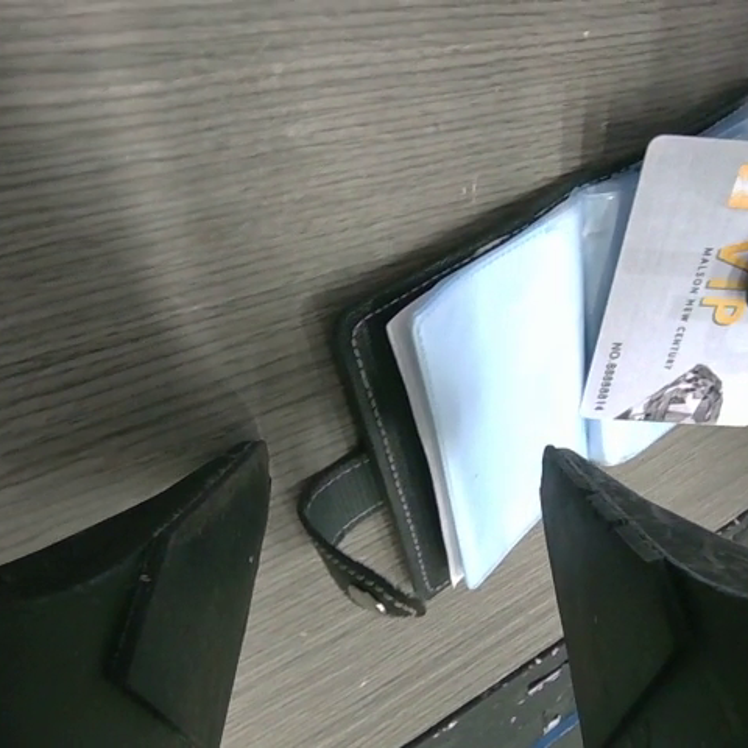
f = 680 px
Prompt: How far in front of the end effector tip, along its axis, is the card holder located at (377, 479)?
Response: 0.8 centimeters

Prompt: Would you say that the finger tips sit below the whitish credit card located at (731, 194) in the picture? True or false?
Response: true

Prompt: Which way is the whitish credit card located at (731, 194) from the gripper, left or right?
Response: right

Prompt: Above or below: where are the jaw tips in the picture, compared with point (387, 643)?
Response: above

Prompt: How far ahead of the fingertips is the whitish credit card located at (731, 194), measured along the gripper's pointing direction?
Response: 5.4 centimeters

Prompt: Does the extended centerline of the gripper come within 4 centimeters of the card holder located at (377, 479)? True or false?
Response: true

